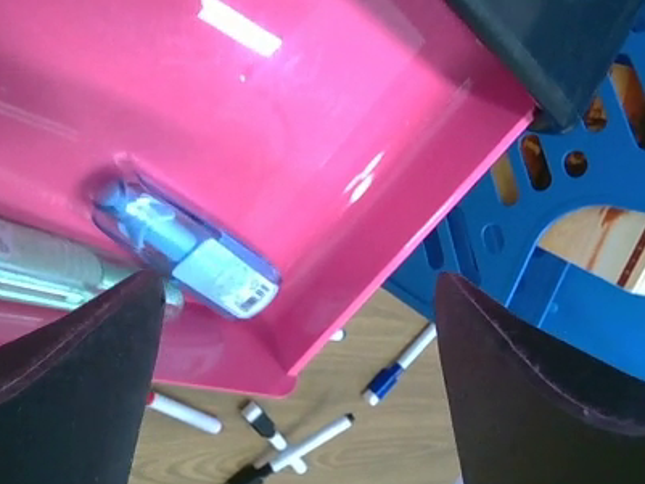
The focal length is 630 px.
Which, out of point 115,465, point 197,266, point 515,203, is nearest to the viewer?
point 115,465

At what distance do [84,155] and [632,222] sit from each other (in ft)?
0.85

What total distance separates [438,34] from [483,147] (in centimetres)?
4.3

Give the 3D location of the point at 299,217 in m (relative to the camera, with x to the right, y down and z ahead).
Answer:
(-0.008, -0.009, 0.238)

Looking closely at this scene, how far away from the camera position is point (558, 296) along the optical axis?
0.40 meters

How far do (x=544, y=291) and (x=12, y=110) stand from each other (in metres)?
0.32

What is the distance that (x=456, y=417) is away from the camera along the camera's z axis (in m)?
0.13

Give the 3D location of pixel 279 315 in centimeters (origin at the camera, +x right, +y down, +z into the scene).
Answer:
(-1.8, 3.0, 25.8)

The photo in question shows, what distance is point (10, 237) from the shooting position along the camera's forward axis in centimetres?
17.1

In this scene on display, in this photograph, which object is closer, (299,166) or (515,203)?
(299,166)

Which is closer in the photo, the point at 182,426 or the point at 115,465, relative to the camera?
the point at 115,465

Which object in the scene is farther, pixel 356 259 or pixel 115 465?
pixel 356 259

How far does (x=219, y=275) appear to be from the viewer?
22.4 cm

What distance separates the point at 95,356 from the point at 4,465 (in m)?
0.03

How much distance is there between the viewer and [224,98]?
18.8 cm

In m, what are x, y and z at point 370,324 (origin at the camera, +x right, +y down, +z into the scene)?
(0.038, 0.064, 0.499)

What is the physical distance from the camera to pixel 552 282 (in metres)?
0.38

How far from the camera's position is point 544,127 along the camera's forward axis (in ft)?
0.70

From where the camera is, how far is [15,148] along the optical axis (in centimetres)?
16.6

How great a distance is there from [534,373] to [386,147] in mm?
159

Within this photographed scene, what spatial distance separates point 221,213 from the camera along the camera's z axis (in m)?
0.22

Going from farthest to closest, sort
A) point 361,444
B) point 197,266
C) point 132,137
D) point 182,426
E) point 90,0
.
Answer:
point 361,444 > point 182,426 > point 197,266 > point 132,137 > point 90,0

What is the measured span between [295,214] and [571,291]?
227 mm
